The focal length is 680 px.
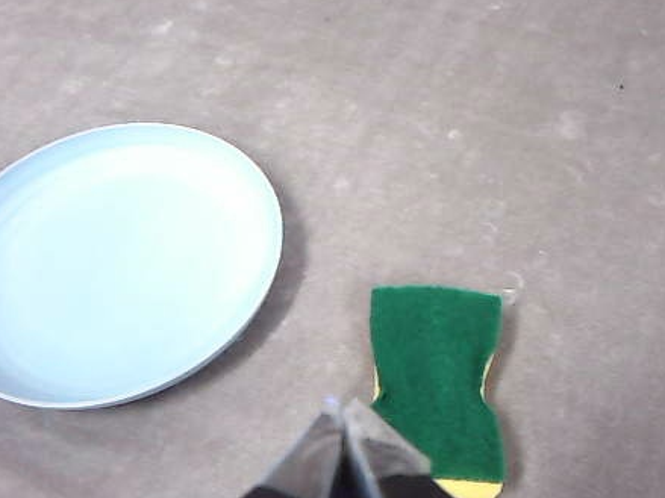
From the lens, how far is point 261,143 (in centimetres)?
46.8

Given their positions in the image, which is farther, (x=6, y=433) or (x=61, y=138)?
(x=61, y=138)

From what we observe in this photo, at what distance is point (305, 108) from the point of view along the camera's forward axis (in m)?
0.48

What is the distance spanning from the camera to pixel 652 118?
45.2 centimetres

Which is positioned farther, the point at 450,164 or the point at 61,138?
the point at 61,138

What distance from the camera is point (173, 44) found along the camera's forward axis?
0.54m

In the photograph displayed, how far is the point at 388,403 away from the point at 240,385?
8.6 cm

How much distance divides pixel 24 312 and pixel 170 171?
0.401 feet

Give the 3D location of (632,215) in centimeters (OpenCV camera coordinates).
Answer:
(17.9, -2.0, 40.7)

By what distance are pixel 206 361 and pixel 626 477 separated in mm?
212

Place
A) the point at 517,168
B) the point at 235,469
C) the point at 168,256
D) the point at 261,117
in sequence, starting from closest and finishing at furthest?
the point at 235,469 → the point at 168,256 → the point at 517,168 → the point at 261,117

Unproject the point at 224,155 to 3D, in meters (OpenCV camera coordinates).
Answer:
(-0.067, -0.058, 0.429)

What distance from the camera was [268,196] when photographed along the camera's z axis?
0.41m

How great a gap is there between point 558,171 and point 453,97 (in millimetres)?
94

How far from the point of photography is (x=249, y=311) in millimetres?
369

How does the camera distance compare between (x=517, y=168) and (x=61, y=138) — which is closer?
(x=517, y=168)

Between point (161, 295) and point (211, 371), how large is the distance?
57mm

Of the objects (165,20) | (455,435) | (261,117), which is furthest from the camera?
(165,20)

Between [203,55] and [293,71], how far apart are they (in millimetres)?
72

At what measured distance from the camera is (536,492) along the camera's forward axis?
31.6 cm

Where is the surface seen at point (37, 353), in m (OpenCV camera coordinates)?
(-0.161, 0.057, 0.375)

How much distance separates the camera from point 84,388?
359 mm

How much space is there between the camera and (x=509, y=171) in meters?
0.44
